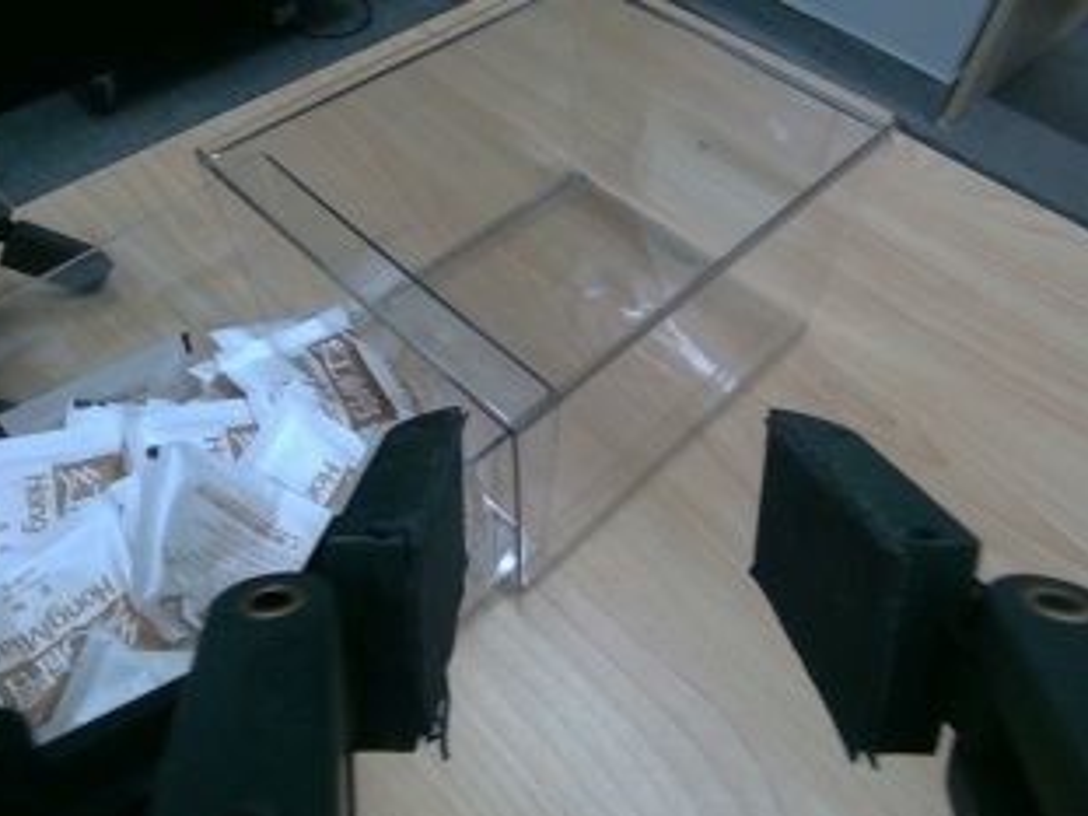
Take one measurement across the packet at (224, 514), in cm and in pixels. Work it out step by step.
True size ≈ 4.1 cm
Endpoints: (182, 597), (248, 470)
Size in the image = √((248 - 182)² + (597 - 470)²) = 143 px
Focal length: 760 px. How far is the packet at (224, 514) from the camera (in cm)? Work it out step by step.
Depth = focal length × true size / size in the image = 760 × 4.1 / 143 = 21.8 cm
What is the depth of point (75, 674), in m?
0.192
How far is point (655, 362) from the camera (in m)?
0.244
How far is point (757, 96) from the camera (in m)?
0.309
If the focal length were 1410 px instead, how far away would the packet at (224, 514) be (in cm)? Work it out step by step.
Depth = focal length × true size / size in the image = 1410 × 4.1 / 143 = 40.4 cm
